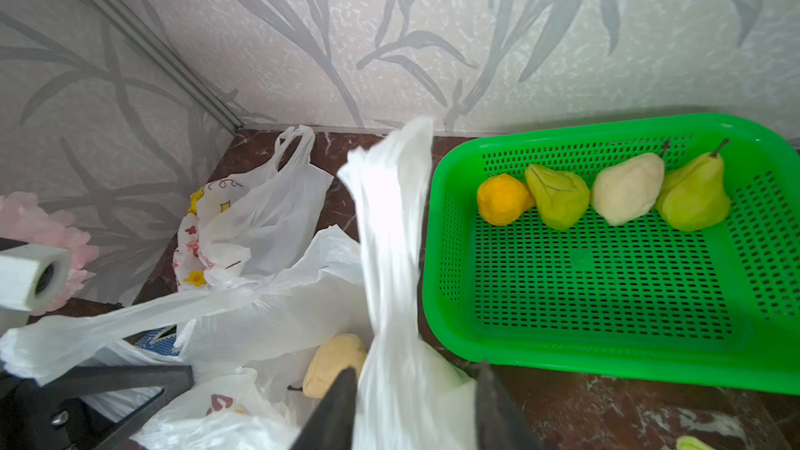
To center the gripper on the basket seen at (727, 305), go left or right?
right
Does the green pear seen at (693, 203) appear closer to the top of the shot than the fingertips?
yes
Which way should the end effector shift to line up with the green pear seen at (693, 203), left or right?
right
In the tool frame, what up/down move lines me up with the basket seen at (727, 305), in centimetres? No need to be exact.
down 15
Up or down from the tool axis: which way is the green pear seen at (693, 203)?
down
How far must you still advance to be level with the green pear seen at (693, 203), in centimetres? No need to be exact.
26
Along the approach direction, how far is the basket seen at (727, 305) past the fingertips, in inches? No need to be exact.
8
